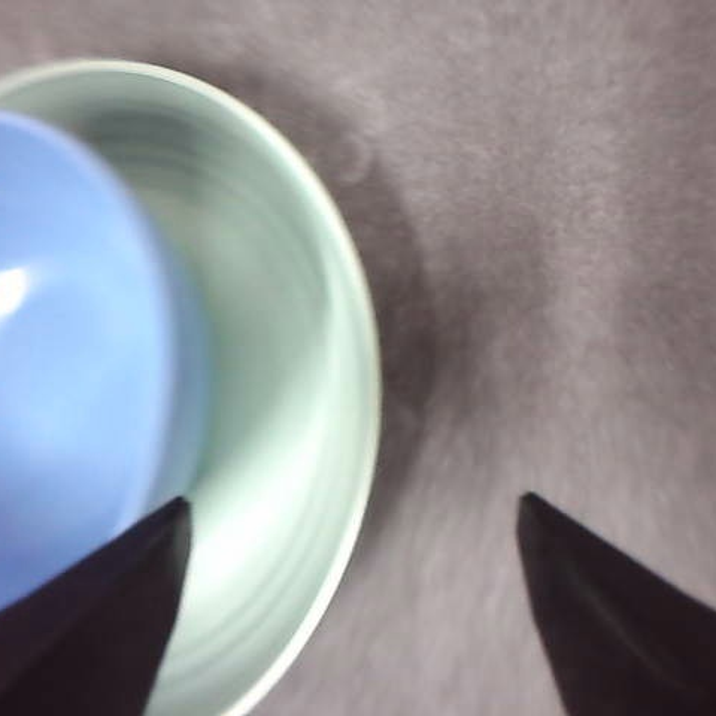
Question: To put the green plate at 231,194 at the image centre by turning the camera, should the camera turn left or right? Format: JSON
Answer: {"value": "left"}

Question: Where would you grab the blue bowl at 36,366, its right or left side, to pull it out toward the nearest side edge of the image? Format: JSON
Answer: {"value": "left"}

